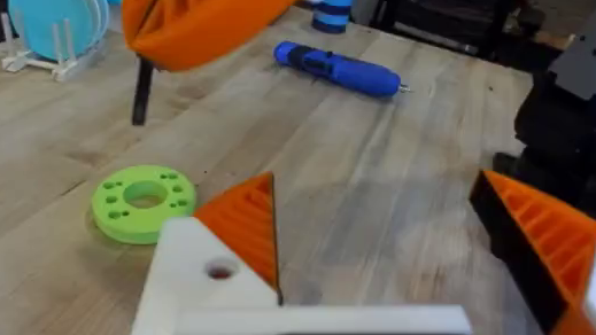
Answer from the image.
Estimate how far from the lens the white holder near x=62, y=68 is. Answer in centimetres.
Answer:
54.5 cm
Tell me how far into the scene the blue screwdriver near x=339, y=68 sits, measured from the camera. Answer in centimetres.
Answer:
65.7 cm
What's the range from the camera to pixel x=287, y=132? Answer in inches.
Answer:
21.3 in
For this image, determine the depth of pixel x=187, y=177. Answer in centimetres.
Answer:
43.4 cm
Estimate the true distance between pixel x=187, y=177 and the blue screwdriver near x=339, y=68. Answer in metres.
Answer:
0.331 m
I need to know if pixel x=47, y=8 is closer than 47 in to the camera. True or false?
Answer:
true
